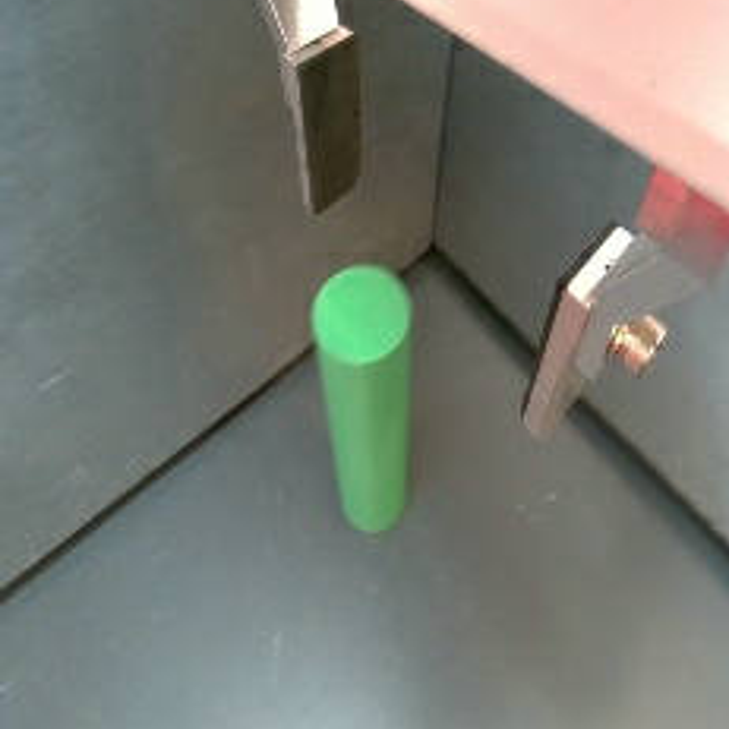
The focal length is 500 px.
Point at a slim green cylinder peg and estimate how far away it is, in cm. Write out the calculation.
Location: (364, 317)
Endpoints: (326, 399), (408, 399)
Apparent size = 408 - 326 = 82 px
True size ≈ 2.9 cm
Distance from the camera = focal length × true size / apparent size = 500 × 2.9 / 82 = 17.7 cm
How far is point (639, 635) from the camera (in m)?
0.214
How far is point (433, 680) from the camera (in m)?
0.207
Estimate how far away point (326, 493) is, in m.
0.245
